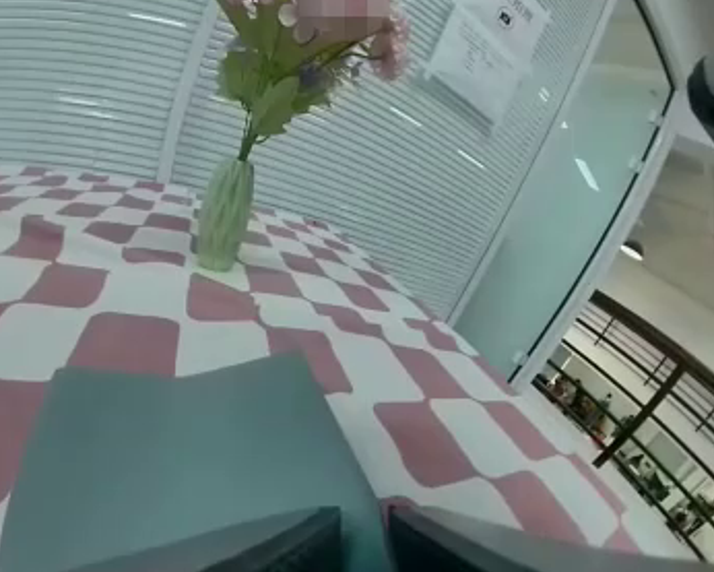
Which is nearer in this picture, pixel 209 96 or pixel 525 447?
pixel 525 447

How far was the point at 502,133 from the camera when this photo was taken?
38.65 inches

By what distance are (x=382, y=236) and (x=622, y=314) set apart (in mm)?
1645

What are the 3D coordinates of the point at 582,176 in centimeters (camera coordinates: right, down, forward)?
(110.8, -59.0, 135.1)

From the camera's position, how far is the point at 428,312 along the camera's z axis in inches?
19.64

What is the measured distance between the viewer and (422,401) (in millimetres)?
254

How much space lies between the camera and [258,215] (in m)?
0.69

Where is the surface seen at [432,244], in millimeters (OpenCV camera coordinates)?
(262, -148, 1083)

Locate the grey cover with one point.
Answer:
(159,442)

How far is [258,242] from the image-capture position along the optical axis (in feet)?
1.68

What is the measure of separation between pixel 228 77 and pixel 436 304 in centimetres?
106.2

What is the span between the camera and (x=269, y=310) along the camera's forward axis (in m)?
0.30

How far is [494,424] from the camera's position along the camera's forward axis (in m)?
0.26

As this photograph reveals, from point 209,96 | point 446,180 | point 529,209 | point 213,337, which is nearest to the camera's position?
point 213,337

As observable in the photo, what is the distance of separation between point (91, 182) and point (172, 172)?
0.19 m

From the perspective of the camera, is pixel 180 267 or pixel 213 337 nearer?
pixel 213 337

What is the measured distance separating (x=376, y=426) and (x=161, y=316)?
0.633 ft

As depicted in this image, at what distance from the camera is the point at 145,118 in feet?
1.98
